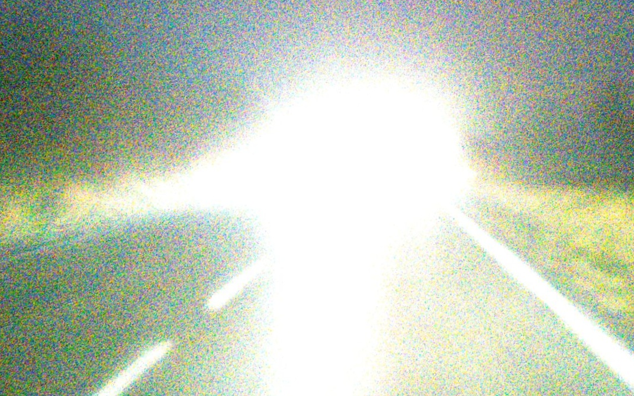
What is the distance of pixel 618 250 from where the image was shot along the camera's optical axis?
17292mm

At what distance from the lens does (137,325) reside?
863cm

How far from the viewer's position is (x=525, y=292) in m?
10.8

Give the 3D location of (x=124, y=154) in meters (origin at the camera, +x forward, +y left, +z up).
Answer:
(34.52, 6.71, 1.48)

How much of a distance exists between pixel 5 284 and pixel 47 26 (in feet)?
63.5

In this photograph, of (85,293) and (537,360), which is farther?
(85,293)

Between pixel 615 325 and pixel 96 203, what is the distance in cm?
2153

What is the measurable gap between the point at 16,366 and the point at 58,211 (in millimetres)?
18957

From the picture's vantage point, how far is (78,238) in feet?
57.9

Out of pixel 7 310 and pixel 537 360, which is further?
pixel 7 310

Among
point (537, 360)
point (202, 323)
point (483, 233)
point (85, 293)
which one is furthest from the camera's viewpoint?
point (483, 233)

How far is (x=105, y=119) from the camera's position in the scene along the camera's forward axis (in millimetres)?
34218

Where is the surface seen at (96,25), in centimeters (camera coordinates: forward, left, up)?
(3235, 722, 544)

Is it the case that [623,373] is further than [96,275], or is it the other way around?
[96,275]

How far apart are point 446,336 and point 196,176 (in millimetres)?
38228

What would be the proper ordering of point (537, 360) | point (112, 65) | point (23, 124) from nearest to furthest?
1. point (537, 360)
2. point (23, 124)
3. point (112, 65)

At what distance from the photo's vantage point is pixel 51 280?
11.8 meters

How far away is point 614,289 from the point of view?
11174mm

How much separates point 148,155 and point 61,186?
1226cm

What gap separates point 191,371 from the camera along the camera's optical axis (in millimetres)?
6908

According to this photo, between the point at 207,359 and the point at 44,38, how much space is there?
78.6ft

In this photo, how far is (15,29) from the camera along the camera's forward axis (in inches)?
1133

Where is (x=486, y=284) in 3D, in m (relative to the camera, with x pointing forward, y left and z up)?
(11.34, -2.02, -0.99)
